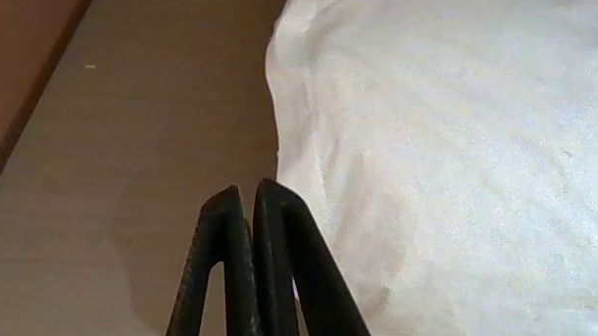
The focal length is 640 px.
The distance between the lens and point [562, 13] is 0.659 meters.
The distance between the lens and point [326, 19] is 0.666 meters.
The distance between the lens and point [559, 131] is 0.599 meters.
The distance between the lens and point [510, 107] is 0.607 meters.
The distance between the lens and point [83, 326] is 0.998 meters.
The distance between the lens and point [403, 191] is 0.602 meters.
